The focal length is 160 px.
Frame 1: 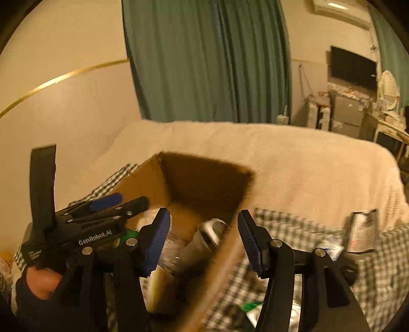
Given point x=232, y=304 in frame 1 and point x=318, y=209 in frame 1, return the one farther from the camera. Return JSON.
{"value": "point x=318, y=209 in frame 1"}
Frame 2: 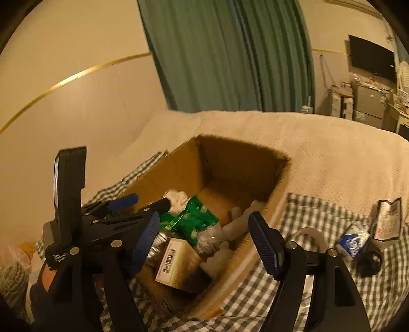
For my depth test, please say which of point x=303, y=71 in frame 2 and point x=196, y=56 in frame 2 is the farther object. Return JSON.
{"value": "point x=303, y=71 in frame 2"}
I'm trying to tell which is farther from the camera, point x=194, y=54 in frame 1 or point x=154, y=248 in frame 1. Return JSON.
{"value": "point x=194, y=54 in frame 1"}
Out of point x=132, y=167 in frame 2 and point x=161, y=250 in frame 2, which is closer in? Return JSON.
{"value": "point x=161, y=250 in frame 2"}
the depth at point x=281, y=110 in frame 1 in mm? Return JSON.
{"value_mm": 1843}
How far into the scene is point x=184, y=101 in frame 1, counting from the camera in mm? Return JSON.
{"value_mm": 1314}
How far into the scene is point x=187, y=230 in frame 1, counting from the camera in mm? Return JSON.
{"value_mm": 321}
